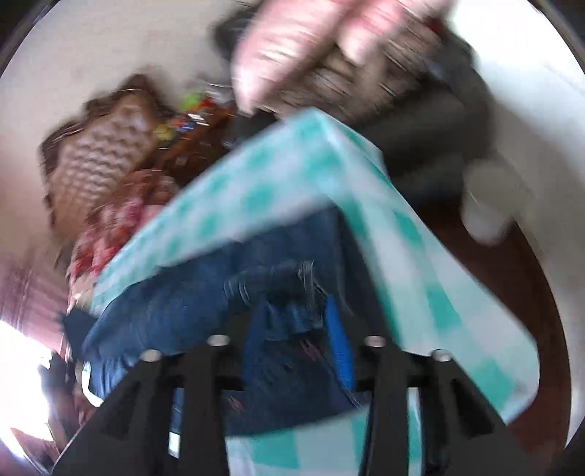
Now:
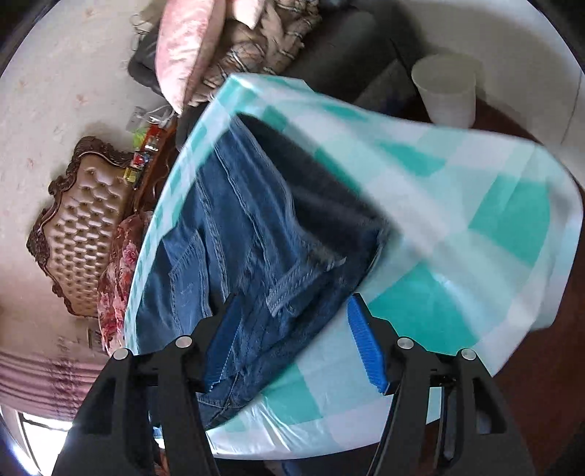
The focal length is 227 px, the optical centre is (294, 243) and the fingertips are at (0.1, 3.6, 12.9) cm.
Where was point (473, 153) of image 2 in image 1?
[486, 328]
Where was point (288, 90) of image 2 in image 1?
[369, 169]
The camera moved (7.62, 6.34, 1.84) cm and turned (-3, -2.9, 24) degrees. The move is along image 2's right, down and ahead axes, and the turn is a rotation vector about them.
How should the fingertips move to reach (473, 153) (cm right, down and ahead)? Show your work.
In image 1: (486, 328)
Lens distortion: too large to triangulate
Depth by eye: about 13.5 cm
Right of the camera: about 15.1 cm
Down from the camera: about -7.5 cm
Offset = (right, down, depth) - fingertips = (15.1, -7.5, 13.5) - (0.1, 3.6, 12.9) = (15.0, -11.1, 0.6) cm
Between the fingers? no
